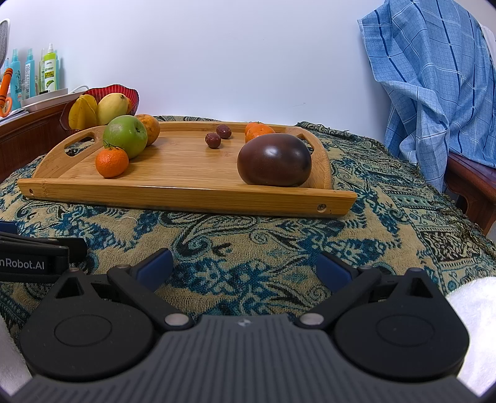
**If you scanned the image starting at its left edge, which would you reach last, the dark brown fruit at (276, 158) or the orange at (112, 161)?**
the dark brown fruit

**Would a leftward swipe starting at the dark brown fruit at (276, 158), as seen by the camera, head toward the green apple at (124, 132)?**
yes

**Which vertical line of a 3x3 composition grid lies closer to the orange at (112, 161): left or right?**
left

